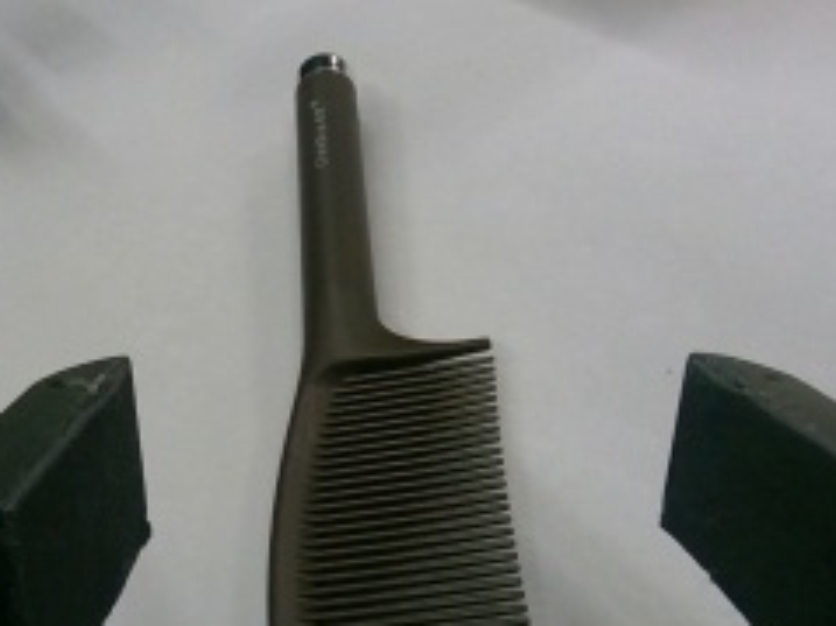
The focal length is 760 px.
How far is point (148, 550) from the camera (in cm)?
17.8
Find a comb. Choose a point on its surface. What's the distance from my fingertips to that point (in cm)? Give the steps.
Where the fingertips would meet: at (412, 463), depth ≈ 11.2 cm
Comb: at (407, 578), depth ≈ 15.1 cm
Forward = object depth - fingertip depth = 15.1 - 11.2 = 3.9 cm
Right of the fingertips ≈ 0.2 cm
Down from the fingertips ≈ 2.5 cm
Straight-line distance = √(forward² + right² + down²) = √(3.9² + 0.2² + 2.5²) = 4.6 cm
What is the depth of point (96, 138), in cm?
28.2
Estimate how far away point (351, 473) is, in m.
0.164
